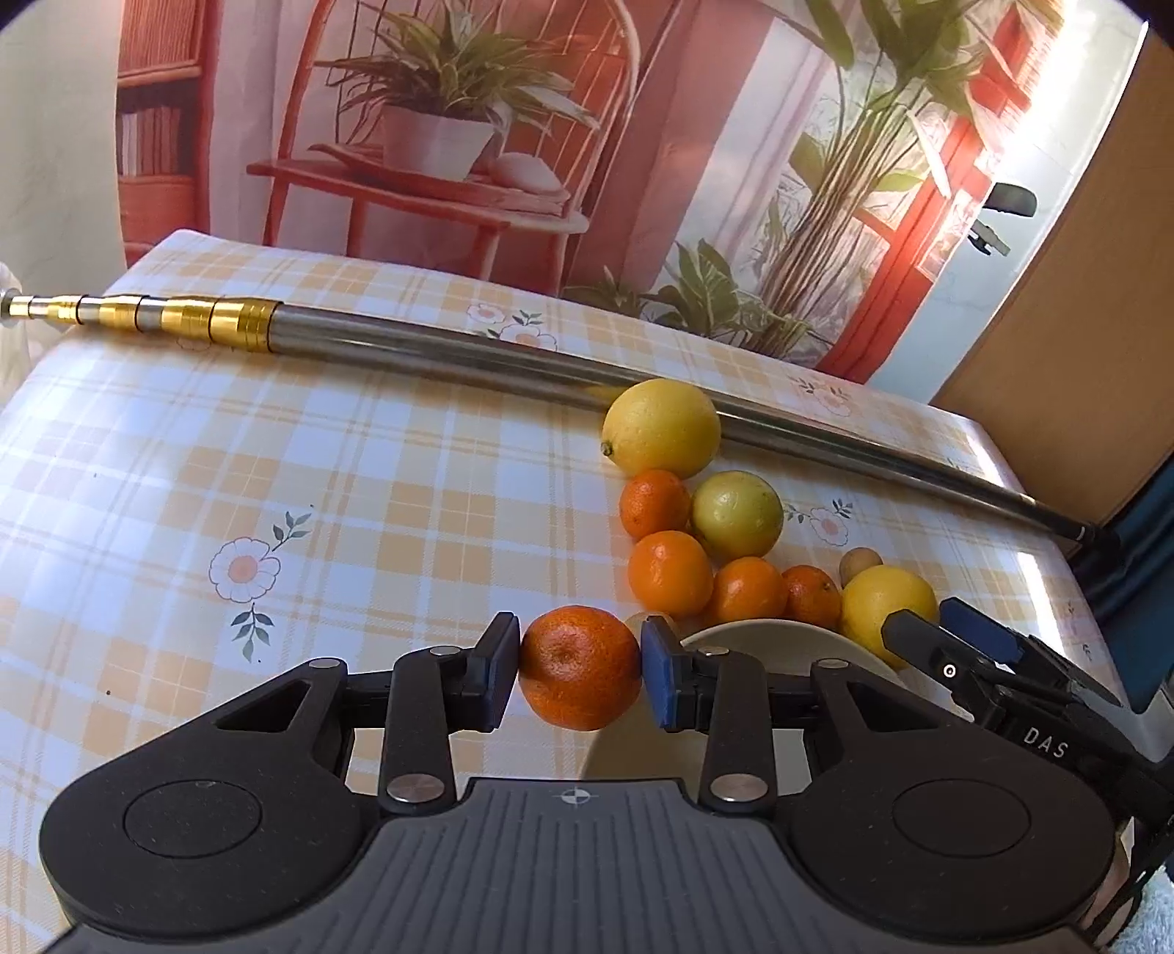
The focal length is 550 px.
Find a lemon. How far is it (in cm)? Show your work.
Position in the image: (662, 425)
Edges: (603, 426), (720, 429)
Apparent span = √((720 − 603)² + (429 − 426)²) = 117 px
Real span ≈ 5.9 cm
Depth = focal length × real span / apparent span = 550 × 5.9 / 117 = 27.7 cm
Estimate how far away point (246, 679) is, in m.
0.165
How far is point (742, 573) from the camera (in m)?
0.231
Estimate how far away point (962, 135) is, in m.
0.466
